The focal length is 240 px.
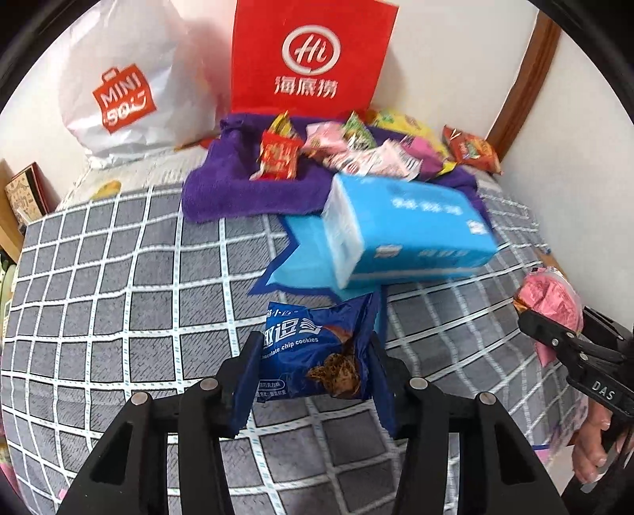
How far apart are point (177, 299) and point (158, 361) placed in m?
0.05

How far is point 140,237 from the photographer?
0.617 ft

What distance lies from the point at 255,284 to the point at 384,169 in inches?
8.25

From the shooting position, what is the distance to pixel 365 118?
0.35 meters

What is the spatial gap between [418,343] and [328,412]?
0.09 meters

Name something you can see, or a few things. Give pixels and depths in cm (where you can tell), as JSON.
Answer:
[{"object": "pink packet", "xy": [551, 301]}, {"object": "purple towel", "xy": [238, 190], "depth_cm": 19.9}, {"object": "white plastic bag", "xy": [131, 79]}, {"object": "red paper bag", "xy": [309, 60]}, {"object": "light blue tissue pack", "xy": [404, 234], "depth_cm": 16.3}]

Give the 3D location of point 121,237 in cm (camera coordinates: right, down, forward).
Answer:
(-18.9, -3.8, 18.6)

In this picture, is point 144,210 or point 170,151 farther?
point 170,151

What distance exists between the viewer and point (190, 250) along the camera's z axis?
19.3 cm

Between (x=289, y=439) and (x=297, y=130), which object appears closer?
(x=289, y=439)

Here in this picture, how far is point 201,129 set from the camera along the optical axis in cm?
29.9

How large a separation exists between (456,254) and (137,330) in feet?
0.85

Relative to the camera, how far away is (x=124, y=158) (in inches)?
10.29

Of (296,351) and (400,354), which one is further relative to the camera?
(400,354)

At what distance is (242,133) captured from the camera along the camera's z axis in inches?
10.69

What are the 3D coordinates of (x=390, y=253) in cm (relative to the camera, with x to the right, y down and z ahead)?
(5.3, -1.5, 16.0)

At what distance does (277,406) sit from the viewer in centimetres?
13.5

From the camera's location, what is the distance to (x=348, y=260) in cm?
17.8
